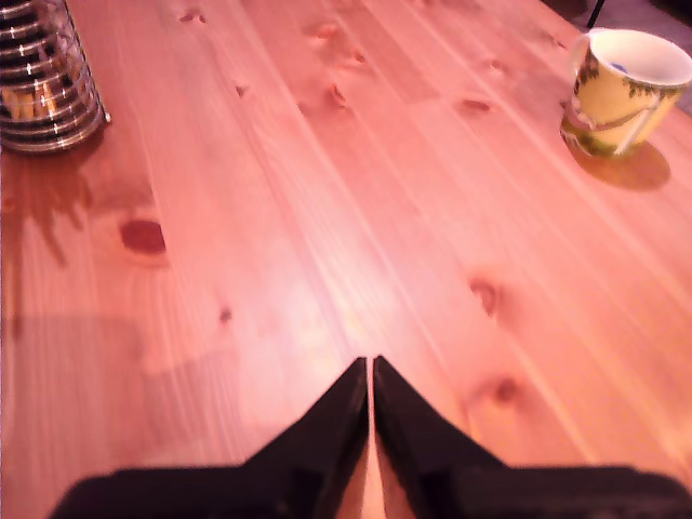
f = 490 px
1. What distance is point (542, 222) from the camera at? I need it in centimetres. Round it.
Roughly 38 centimetres.
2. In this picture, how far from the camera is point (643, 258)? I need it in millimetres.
Depth: 363 millimetres.
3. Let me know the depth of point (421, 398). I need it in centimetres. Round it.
It's about 10 centimetres away.
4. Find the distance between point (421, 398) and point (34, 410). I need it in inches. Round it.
Around 10 inches, point to point.
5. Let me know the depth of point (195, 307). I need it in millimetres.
Looks like 311 millimetres.
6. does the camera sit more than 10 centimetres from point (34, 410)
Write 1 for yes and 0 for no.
1
